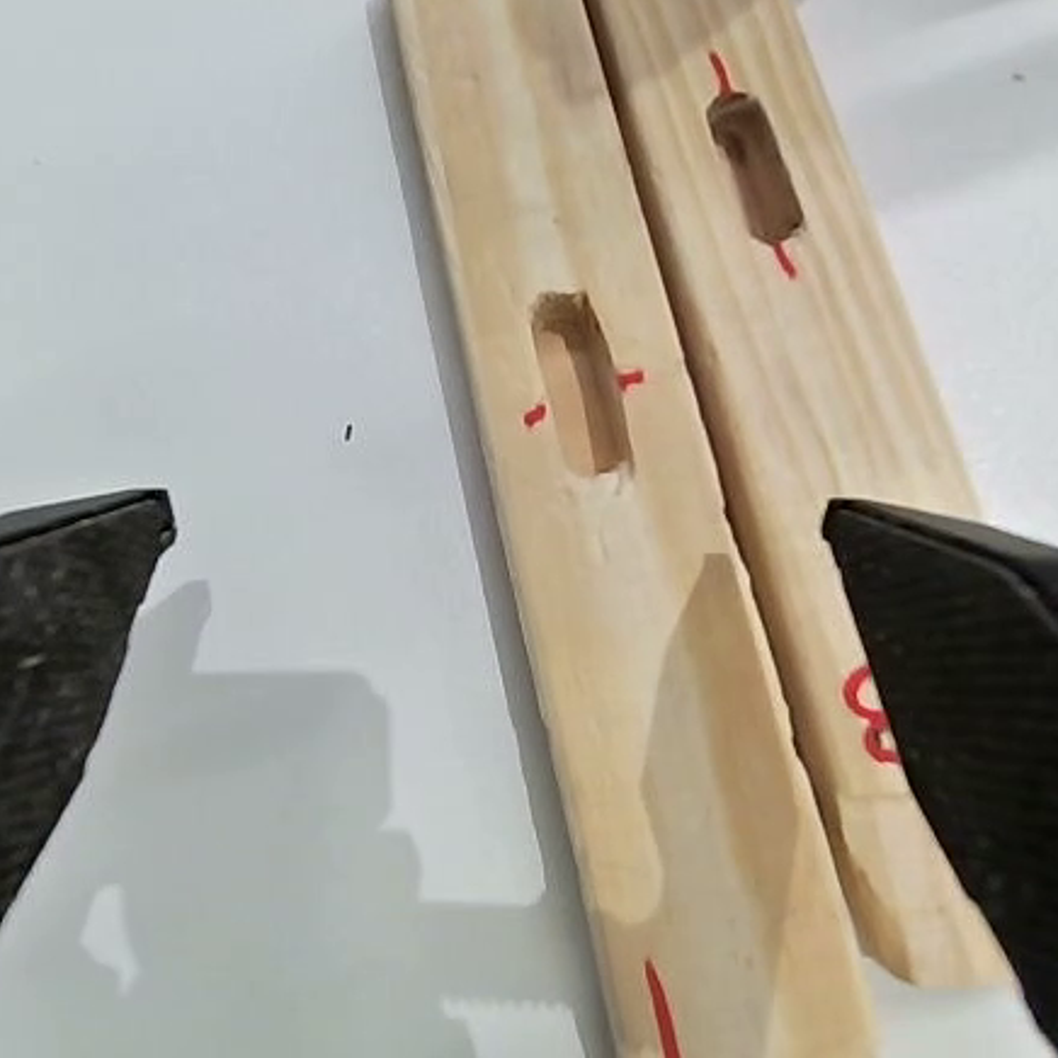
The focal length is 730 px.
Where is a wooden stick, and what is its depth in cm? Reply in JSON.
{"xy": [721, 923], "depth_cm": 10.6}
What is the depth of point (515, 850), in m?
0.124
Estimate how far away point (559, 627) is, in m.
0.118
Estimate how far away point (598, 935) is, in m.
0.109
